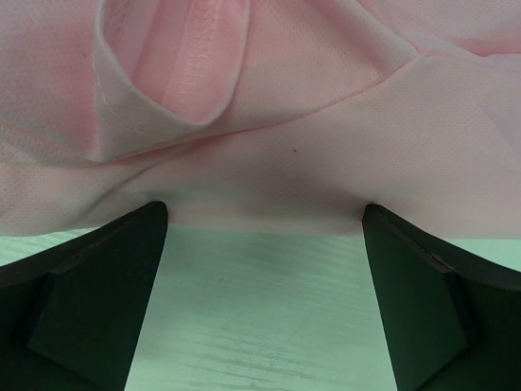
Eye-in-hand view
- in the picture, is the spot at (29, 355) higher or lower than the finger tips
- lower
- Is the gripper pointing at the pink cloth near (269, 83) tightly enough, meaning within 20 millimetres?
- no
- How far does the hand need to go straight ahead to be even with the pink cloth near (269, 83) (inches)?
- about 1.3 inches
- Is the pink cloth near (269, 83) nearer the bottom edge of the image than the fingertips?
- no
